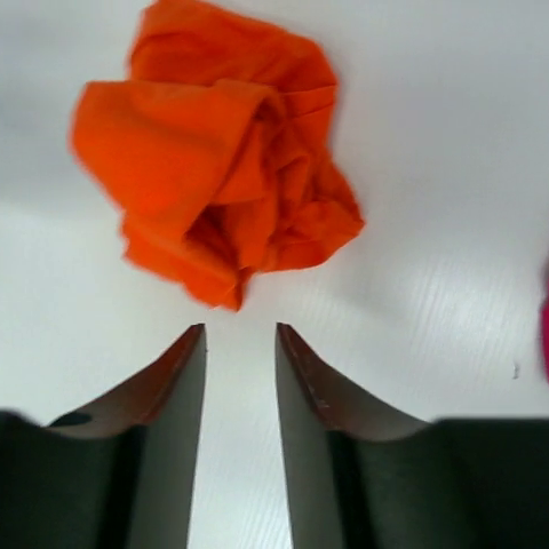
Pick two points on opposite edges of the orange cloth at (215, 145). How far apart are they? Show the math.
Real span ~ 16.1 cm
Edges: (112, 197), (337, 85)
Apparent span = sqrt((337 - 112)**2 + (197 - 85)**2) = 251 px
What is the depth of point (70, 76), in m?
0.384
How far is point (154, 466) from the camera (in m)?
0.067
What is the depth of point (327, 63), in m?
0.295
